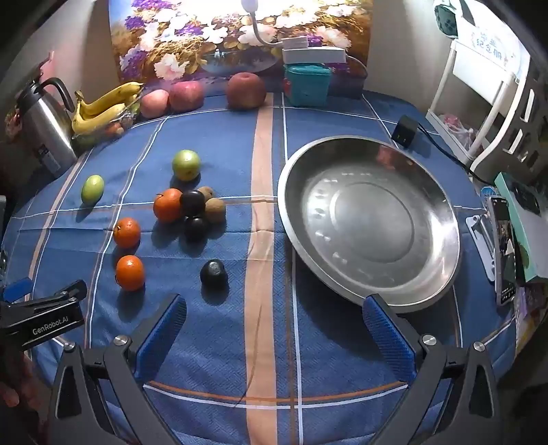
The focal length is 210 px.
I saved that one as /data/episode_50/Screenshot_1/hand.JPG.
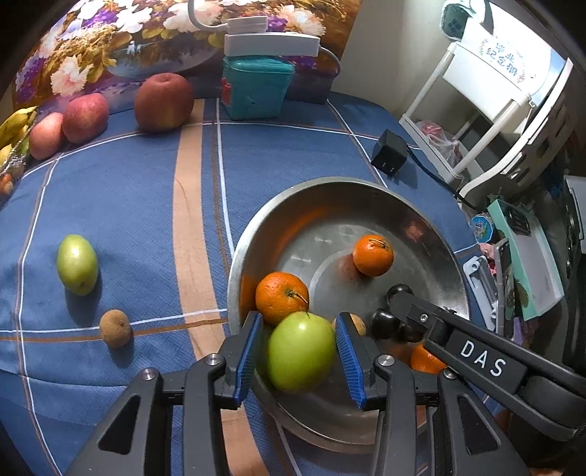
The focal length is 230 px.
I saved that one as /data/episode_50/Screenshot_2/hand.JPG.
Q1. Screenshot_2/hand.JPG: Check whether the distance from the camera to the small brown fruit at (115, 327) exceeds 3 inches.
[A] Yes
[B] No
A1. A

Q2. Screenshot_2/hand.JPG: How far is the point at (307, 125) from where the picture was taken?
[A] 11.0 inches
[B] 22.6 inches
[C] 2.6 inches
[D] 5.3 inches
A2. A

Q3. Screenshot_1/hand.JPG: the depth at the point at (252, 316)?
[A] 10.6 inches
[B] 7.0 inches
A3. B

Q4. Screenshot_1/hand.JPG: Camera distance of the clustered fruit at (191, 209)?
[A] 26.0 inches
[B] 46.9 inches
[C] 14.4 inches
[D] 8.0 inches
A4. D

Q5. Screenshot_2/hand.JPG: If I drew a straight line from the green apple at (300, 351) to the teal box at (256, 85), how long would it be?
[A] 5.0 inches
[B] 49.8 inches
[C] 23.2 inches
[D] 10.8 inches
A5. D

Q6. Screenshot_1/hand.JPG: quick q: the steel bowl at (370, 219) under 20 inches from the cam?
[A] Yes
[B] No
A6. A

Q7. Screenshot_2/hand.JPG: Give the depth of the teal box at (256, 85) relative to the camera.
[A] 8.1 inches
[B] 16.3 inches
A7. A

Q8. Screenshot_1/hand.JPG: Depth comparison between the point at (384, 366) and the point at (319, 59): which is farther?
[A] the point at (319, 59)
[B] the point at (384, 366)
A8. A

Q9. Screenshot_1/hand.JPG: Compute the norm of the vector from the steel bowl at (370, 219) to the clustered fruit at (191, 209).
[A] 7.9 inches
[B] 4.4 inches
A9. A

